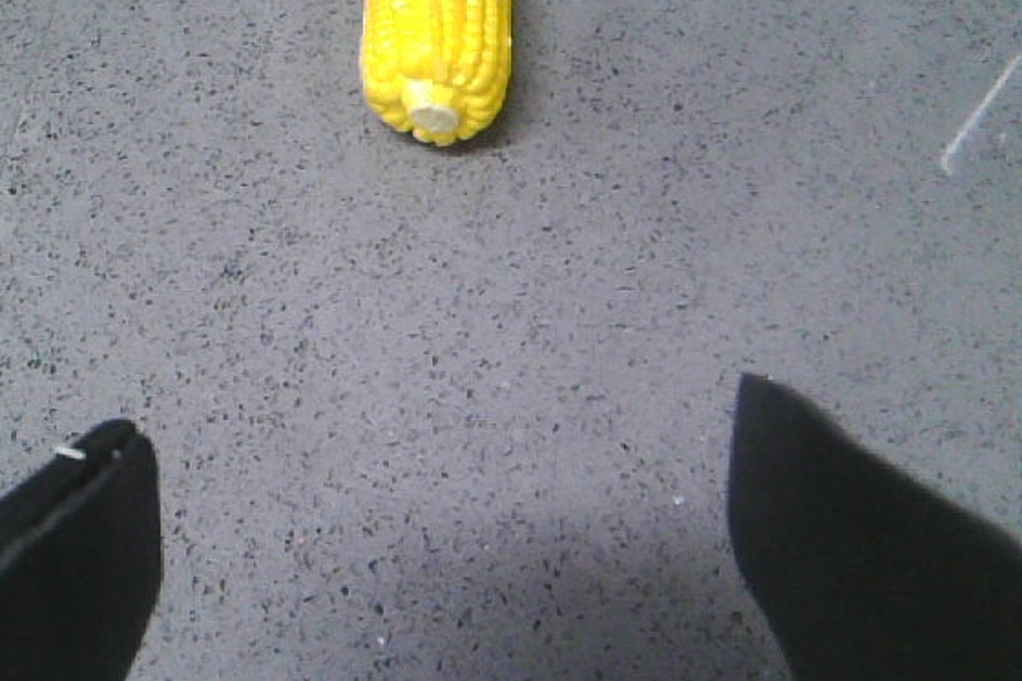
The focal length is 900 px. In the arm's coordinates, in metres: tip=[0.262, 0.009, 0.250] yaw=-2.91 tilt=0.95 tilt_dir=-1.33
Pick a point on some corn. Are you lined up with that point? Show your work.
Corn: pixel (435, 39)
Where the gripper would land if lowered straight down: (461, 662)
Error right in the image: about -0.004 m
Error up in the image: about 0.171 m
Image right, in the arm's axes = (cos(yaw), sin(yaw)) = (cos(-2.91), sin(-2.91)) = (-0.973, -0.230)
Image up, in the arm's axes = (-sin(yaw), cos(yaw)) = (0.230, -0.973)
Move = error right * image right + error up * image up = -0.004 * (-0.973, -0.230) + 0.171 * (0.230, -0.973) = (0.043, -0.165) m
Target = tip + move = (0.262, 0.009) + (0.043, -0.165) = (0.305, -0.156) m
Length of the move = sqrt(0.043^2 + (-0.165)^2) = 0.171 m
Lined up (within 0.02 m)? 0.171 >= 0.02, so no
